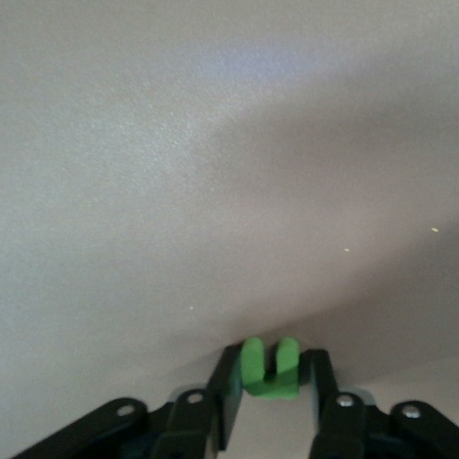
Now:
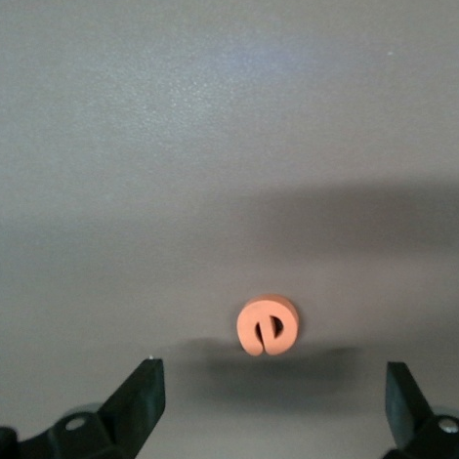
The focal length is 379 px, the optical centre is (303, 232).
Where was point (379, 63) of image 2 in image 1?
[186, 314]
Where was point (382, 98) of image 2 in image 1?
[201, 340]
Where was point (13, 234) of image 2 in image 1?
out of view
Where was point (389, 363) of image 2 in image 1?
on the gripper
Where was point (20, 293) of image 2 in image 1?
out of view
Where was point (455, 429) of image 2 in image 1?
on the gripper
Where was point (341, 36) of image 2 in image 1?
[144, 302]
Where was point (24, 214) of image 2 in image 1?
out of view
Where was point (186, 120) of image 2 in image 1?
[47, 399]
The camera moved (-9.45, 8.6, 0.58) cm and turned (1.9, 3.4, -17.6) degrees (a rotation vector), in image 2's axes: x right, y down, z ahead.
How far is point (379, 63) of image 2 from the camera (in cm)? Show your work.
Match in image 1: (186, 314)
Lens distortion: small
Without the rotation = (186, 314) rotated by (-1.9, -3.4, 17.6) degrees = (138, 285)
Disparity in x = 138 - 379 = -241 px
Pixels from centre = 138 - 303 = -165 px
Depth = (focal length × move right - pixels from centre × move ahead) / disparity = (379 × (-9.45) - (-165) × 0.58) / (-241) = (-3581.55 - (-95.7)) / (-241) = -3485.85 / (-241) = 14.5 cm
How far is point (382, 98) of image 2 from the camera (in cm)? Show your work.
Match in image 1: (201, 340)
Lens distortion: small
Without the rotation = (201, 340) rotated by (-1.9, -3.4, 17.6) degrees = (145, 315)
Disparity in x = 145 - 382 = -237 px
Pixels from centre = 145 - 303 = -158 px
Depth = (focal length × move right - pixels from centre × move ahead) / disparity = (379 × (-9.45) - (-158) × 0.58) / (-237) = (-3581.55 - (-91.64)) / (-237) = -3489.91 / (-237) = 14.7 cm
